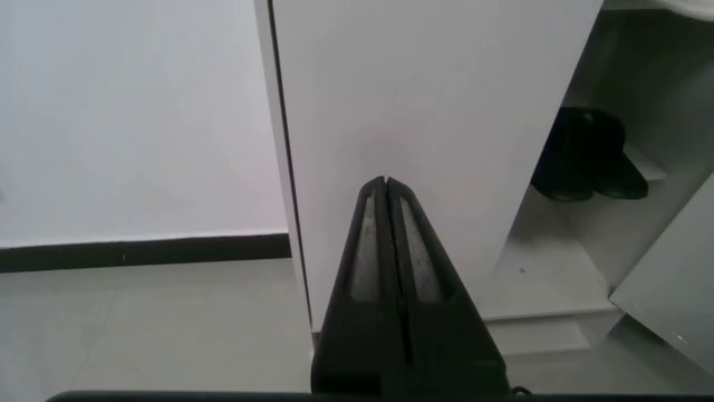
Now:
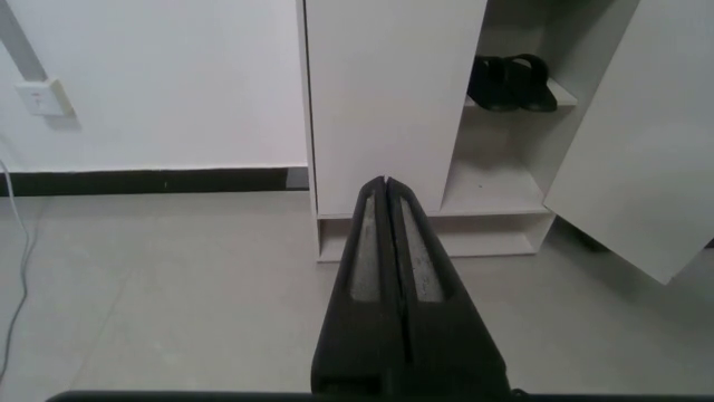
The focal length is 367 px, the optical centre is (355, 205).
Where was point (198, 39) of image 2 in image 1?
[144, 89]
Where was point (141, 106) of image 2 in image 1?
[80, 171]
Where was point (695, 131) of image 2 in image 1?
out of view
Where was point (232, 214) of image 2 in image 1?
[205, 297]
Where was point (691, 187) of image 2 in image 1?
out of view
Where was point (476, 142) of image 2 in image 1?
hidden
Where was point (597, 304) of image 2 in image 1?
out of view
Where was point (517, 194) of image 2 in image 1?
[571, 283]
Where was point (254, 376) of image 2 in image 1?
out of view
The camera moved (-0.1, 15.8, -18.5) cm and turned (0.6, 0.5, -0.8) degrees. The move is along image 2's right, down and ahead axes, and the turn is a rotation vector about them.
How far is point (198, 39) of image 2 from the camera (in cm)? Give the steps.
Match in image 1: (144, 89)
Lens distortion: small
With the camera's turn undone = (144, 89) rotated by (-0.6, -0.5, 0.8) degrees = (142, 90)
Disparity in x = 142 - 198 = -56 px
Pixels from centre = 142 - 355 = -213 px
Depth = (focal length * move right - pixels from centre * move ahead) / disparity = (367 * (-0.1) - (-213) * (-18.5)) / (-56) = (-36.7 - 3940.5) / (-56) = -3977.2 / (-56) = 71.0 cm
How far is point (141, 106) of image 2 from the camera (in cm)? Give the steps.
Match in image 1: (80, 171)
Lens distortion: small
With the camera's turn undone = (80, 171) rotated by (-0.6, -0.5, 0.8) degrees = (76, 171)
Disparity in x = 76 - 141 = -65 px
Pixels from centre = 76 - 355 = -279 px
Depth = (focal length * move right - pixels from centre * move ahead) / disparity = (367 * (-0.1) - (-279) * (-18.5)) / (-65) = (-36.7 - 5161.5) / (-65) = -5198.2 / (-65) = 80.0 cm
